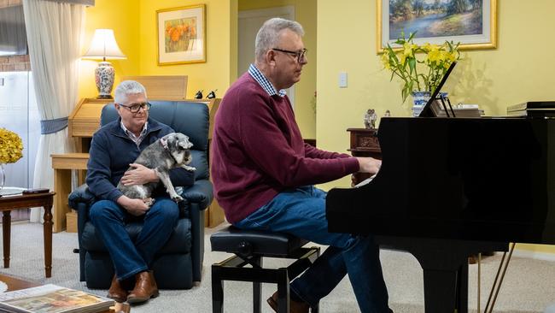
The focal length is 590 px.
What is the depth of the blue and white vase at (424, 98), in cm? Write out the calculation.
Edges: (411, 97), (447, 96)
True size ~ 24.1 cm
Size in pixels = sqrt((447 - 411)**2 + (97 - 96)**2) = 36 px
Distance from the camera = focal length * true size / size in pixels = 590 * 24.1 / 36 = 395.0 cm
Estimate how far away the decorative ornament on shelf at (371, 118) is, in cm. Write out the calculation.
Edges: (371, 108), (369, 128)
True size ~ 14.2 cm
Size in pixels = sqrt((371 - 369)**2 + (128 - 108)**2) = 20 px
Distance from the camera = focal length * true size / size in pixels = 590 * 14.2 / 20 = 418.9 cm
